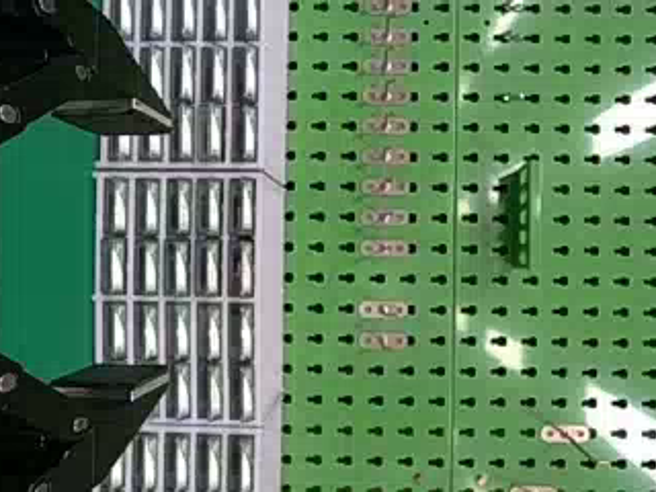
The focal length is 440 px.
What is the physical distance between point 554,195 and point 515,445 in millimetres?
410

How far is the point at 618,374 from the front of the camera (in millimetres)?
684

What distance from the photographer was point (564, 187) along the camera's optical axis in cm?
69.7

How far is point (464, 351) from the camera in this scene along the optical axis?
699 mm

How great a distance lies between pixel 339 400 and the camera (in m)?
0.73

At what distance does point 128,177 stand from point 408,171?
0.41 m

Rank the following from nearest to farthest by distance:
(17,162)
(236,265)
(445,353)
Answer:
(17,162) → (236,265) → (445,353)

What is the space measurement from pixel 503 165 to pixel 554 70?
0.18 m

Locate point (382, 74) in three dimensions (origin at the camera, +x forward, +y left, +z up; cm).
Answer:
(72.0, -9.0, 28.0)

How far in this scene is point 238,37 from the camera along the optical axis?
59.0 centimetres

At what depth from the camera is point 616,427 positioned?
667mm

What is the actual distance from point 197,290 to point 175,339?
0.07 m

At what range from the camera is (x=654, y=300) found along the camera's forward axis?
668 mm

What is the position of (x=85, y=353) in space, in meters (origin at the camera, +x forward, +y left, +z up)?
(0.585, 0.307, -0.137)

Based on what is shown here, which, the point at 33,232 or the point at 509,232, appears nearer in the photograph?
the point at 33,232

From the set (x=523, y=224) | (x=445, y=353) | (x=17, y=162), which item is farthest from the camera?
(x=445, y=353)

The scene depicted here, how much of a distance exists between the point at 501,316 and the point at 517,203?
0.18m

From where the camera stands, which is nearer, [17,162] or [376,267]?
[17,162]

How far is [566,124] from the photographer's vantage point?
0.69 metres

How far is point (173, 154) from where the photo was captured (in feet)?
1.95

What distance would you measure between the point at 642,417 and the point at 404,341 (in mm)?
403

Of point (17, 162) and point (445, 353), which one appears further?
point (445, 353)

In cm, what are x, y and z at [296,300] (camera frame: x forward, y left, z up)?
(72.8, 5.0, -8.9)
